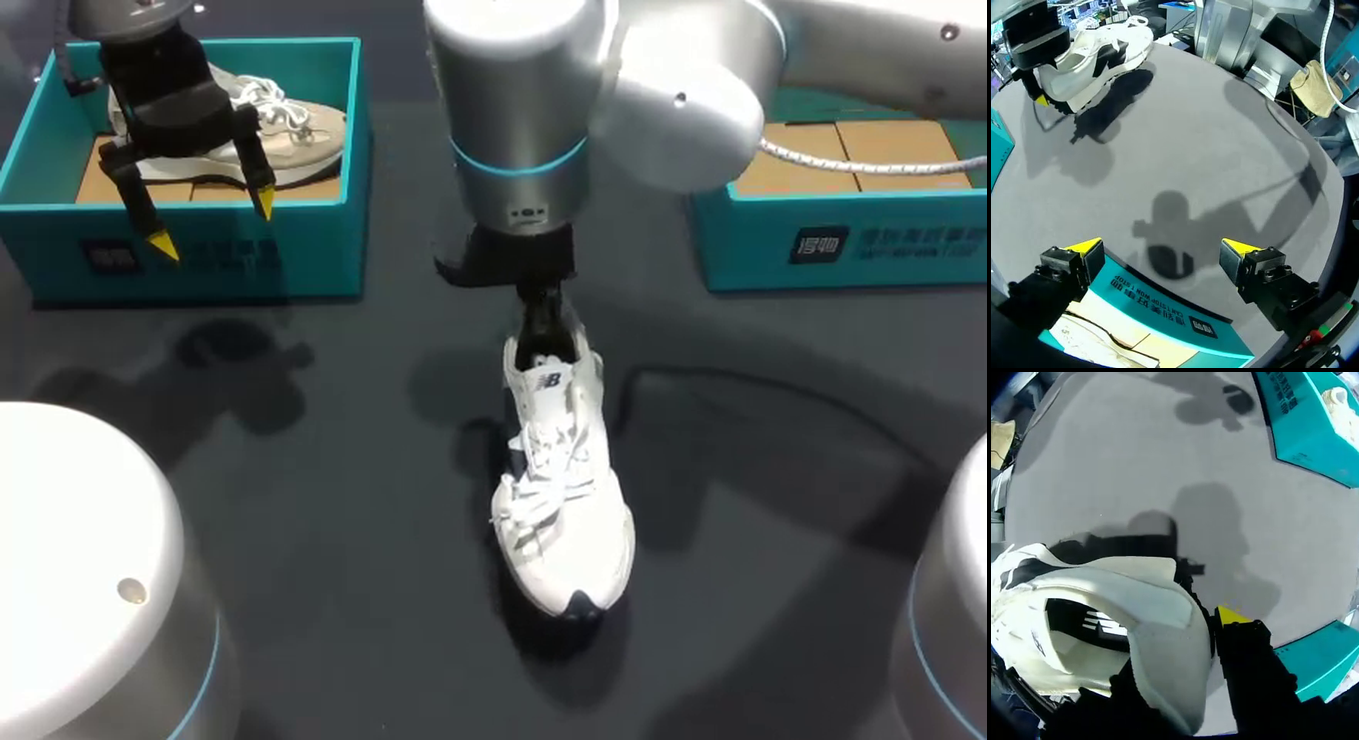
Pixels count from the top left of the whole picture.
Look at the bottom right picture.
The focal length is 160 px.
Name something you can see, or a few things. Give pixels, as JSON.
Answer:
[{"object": "heel collar", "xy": [1146, 594]}]

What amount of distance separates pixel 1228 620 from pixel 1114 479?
243 millimetres

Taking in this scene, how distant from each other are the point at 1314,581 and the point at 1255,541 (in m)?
0.186

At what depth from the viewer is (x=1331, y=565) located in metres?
0.247

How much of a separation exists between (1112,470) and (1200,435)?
15.3 centimetres

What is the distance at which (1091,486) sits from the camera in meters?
0.225

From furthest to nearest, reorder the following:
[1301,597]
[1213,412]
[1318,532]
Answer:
[1301,597], [1318,532], [1213,412]

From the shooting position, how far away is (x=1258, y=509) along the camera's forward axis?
0.231 meters

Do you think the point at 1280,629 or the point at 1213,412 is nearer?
the point at 1213,412

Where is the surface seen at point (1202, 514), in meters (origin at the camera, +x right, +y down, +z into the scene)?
(0.040, -0.061, 0.233)

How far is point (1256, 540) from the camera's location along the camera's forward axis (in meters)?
0.239

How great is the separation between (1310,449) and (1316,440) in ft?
0.105

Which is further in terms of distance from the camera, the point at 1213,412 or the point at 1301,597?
the point at 1301,597

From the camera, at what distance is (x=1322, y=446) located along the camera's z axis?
0.117 meters

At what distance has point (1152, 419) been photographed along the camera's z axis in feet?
0.675

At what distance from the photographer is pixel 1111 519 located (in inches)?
9.21

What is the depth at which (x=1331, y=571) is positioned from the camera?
0.249 metres

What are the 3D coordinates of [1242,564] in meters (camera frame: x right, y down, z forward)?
(0.107, 0.015, 0.245)
